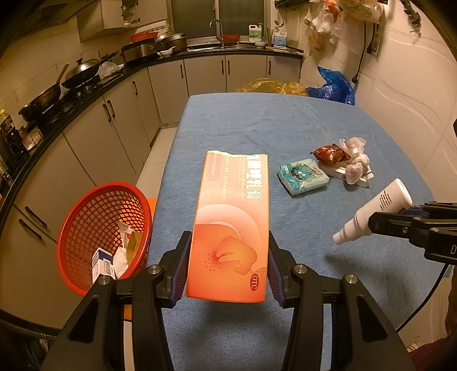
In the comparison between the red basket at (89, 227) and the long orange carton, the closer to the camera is the long orange carton.
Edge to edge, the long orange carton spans 4.5 cm.
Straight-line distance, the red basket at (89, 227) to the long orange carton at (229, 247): 33.4 cm.
